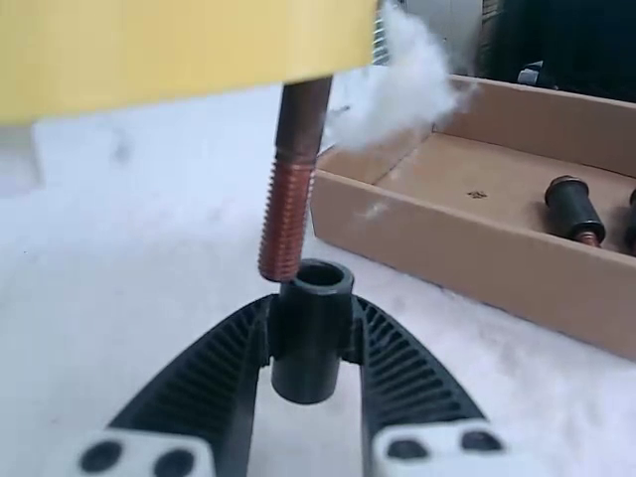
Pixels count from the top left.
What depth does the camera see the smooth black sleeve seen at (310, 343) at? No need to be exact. 12 centimeters.
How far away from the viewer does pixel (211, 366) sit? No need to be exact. 10 centimeters.
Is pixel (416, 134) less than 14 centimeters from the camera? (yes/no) No.
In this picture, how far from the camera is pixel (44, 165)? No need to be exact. 33 centimeters.
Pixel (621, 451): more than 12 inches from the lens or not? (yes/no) No.
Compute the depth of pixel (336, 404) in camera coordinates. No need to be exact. 16 centimeters.
